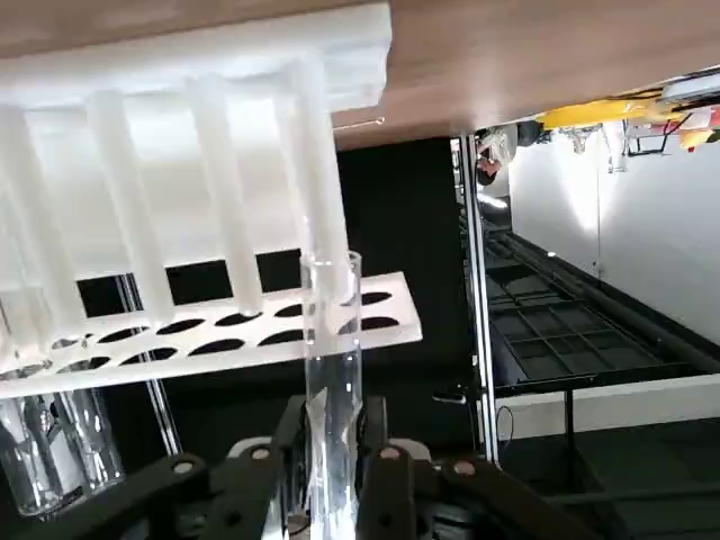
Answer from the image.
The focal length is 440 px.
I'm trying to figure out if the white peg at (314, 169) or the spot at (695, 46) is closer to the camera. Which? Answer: The white peg at (314, 169)
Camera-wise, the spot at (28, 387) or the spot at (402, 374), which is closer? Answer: The spot at (28, 387)
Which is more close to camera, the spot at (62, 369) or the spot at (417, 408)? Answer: The spot at (62, 369)
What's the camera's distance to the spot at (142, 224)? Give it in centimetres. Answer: 12 cm
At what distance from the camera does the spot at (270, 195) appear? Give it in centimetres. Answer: 17 cm
